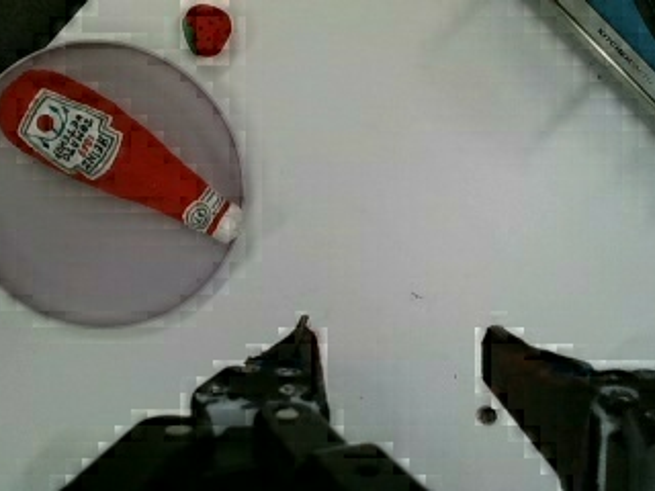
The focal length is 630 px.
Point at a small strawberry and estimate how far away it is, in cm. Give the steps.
Position in the image: (217, 27)
Edge pixels: (185, 30), (230, 30)
Span in the image = 230 - 185 = 45 px
Actual span ≈ 4.1 cm
Distance = focal length · actual span / span in the image = 630 · 4.1 / 45 = 57.4 cm
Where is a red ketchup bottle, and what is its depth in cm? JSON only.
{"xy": [60, 121], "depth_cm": 51.2}
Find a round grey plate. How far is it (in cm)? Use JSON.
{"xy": [54, 260], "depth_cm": 55.7}
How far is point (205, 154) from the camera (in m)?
0.563
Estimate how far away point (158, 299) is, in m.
0.565
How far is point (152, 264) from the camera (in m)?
0.566
